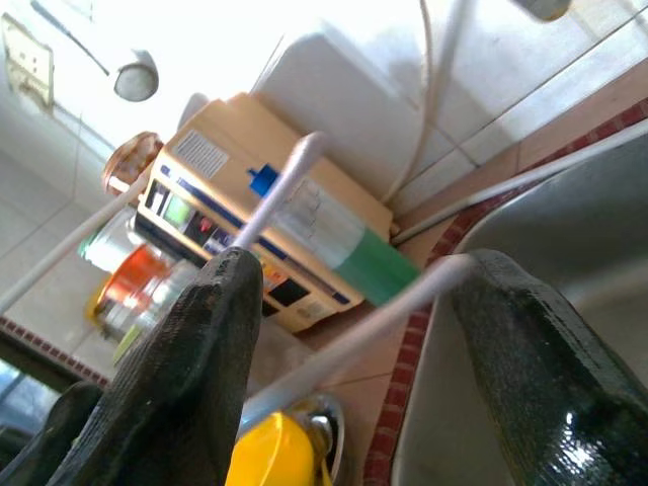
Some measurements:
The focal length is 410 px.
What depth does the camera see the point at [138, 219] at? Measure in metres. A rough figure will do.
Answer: Around 0.53 m.
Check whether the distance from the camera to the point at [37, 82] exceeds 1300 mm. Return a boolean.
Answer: false
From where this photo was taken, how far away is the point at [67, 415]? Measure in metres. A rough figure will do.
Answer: I'd say 0.14 m.
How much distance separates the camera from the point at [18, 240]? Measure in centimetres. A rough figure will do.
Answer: Around 87 cm.
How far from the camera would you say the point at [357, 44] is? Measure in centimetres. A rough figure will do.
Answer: The point at [357, 44] sits about 43 cm away.
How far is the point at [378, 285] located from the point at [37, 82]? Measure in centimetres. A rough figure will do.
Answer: ~70 cm
